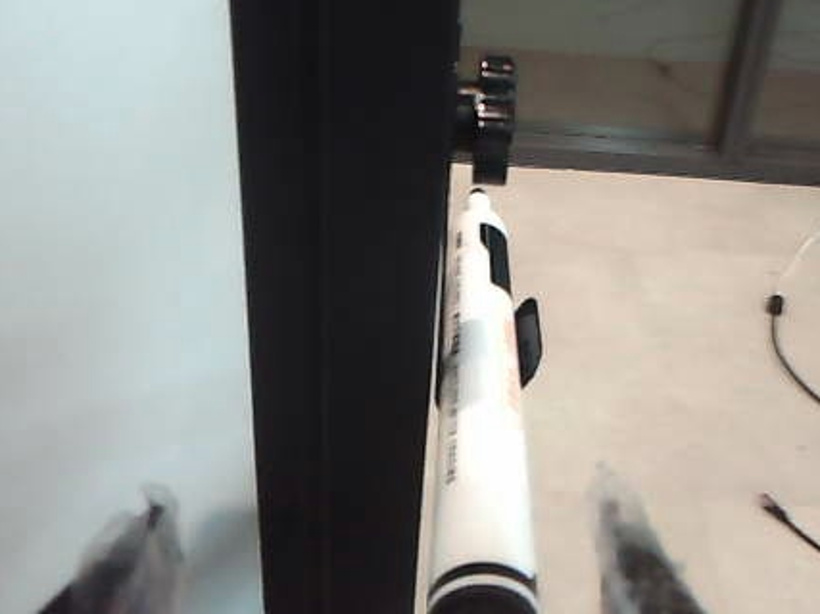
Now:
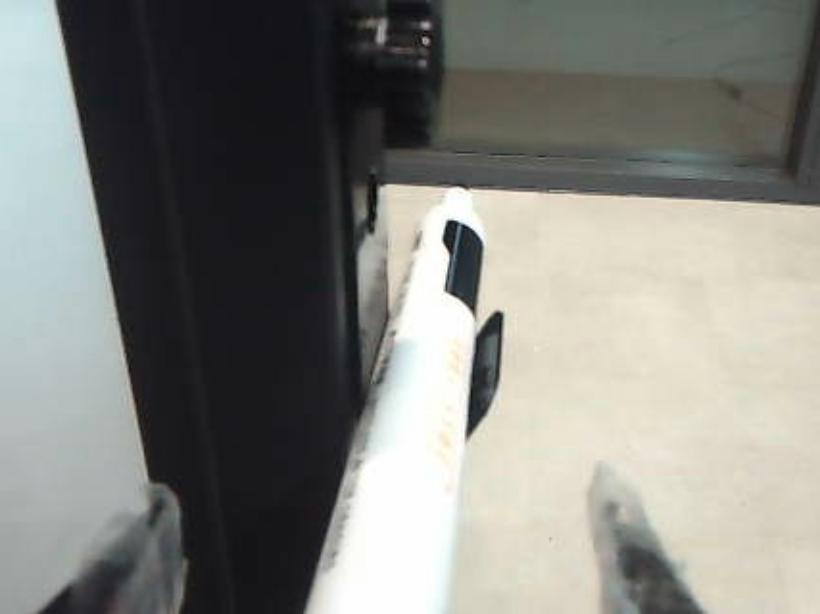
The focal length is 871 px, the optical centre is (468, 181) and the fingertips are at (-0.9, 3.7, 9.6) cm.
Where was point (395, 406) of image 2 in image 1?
[475, 370]
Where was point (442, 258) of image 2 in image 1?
[483, 254]
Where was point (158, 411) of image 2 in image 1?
[277, 370]
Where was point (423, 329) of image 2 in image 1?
[481, 311]
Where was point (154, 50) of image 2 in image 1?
[325, 120]
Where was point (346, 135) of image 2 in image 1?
[448, 177]
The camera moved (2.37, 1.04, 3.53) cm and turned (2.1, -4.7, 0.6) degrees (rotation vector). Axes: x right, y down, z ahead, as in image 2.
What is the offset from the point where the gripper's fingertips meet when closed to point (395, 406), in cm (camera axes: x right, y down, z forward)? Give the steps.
Match in image 1: (475, 370)
Lens distortion: small
With the camera's turn undone = (475, 370) rotated by (-2.1, 4.7, -0.6) degrees = (549, 404)
Shift in x = 549 - 395 = 154 px
Pixels from centre = 549 - 468 = 81 px
Depth = (focal length × move right - pixels from centre × move ahead) / shift = (871 × 2.37 - 81 × 3.53) / 154 = (2064.27 - 285.93) / 154 = 1778.34 / 154 = 11.5 cm
Right of the camera = (x - centre x) × depth / focal length = (395 - 468) × 11.5 / 871 = -1.0 cm
Down from the camera = (y - centre y) × depth / focal length = (406 - 181) × 11.5 / 871 = 3.0 cm
Offset = (right, down, depth) - fingertips = (-1.0, 3.0, 11.5) - (-0.9, 3.7, 9.6) = (-0.1, -0.7, 1.9) cm
Would the fingertips close on that exact spot? no
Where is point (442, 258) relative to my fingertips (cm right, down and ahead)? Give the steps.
Match in image 1: (483, 254)
Lens distortion: small
With the camera's turn undone = (483, 254) rotated by (-2.1, 4.7, -0.6) degrees = (556, 286)
Shift in x = 556 - 442 = 114 px
Pixels from centre = 556 - 468 = 88 px
Depth = (focal length × move right - pixels from centre × move ahead) / shift = (871 × 2.37 - 88 × 3.53) / 114 = (2064.27 - 310.64) / 114 = 1753.63 / 114 = 15.4 cm
Right of the camera = (x - centre x) × depth / focal length = (442 - 468) × 15.4 / 871 = -0.5 cm
Down from the camera = (y - centre y) × depth / focal length = (258 - 181) × 15.4 / 871 = 1.4 cm
Offset = (right, down, depth) - fingertips = (-0.5, 1.4, 15.4) - (-0.9, 3.7, 9.6) = (0.4, -2.3, 5.8) cm
Would the fingertips close on that exact spot? no
